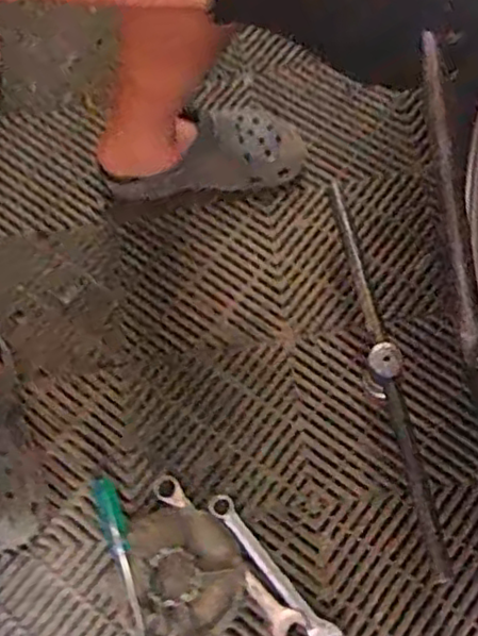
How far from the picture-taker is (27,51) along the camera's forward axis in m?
1.04

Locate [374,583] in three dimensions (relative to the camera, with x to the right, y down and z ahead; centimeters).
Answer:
(14.0, 27.6, 71.5)

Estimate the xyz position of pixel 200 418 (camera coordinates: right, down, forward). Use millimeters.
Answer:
(-43, 116, 816)

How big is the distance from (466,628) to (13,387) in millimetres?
567

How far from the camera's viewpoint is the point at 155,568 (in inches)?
28.96

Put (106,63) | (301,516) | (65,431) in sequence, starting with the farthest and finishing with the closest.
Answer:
1. (106,63)
2. (65,431)
3. (301,516)

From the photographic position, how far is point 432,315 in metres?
0.82

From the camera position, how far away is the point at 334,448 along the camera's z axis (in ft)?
2.57

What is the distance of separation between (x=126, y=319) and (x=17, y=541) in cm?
28.1

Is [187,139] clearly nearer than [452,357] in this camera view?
No

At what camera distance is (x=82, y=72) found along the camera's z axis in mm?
1031

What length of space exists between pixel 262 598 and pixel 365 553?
0.383ft

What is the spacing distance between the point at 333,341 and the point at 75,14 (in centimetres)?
60.9

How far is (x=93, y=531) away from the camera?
79.0 cm

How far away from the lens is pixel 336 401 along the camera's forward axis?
2.639 feet

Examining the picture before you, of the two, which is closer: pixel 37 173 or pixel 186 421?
pixel 186 421

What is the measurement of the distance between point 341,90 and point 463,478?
537 millimetres

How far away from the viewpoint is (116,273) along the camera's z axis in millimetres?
917

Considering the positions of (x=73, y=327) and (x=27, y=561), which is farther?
(x=73, y=327)

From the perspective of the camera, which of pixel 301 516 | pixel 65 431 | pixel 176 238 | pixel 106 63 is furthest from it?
pixel 106 63

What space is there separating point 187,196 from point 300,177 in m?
0.15

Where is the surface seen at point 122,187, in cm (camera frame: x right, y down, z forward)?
(-15.2, -17.2, 96.5)

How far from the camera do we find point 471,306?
0.48 metres
